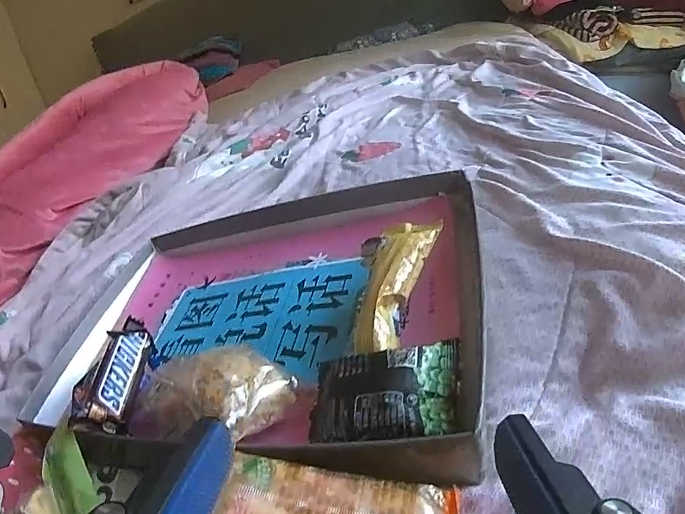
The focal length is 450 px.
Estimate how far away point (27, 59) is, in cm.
201.8
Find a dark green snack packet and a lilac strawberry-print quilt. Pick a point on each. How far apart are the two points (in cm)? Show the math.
Dark green snack packet: at (389, 394), depth ≈ 18.0 cm
Lilac strawberry-print quilt: at (679, 339), depth ≈ 18.2 cm
Difference in the image plane ≈ 14.8 cm
Depth difference = 18.2 - 18.0 = 0.2 cm
Straight-line distance = √(difference in the image plane² + depth difference²) = √(14.8² + 0.2²) = 14.8 cm
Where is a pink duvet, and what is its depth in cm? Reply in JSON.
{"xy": [110, 129], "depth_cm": 80.0}
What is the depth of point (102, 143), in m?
0.78
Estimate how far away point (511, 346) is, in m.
0.22
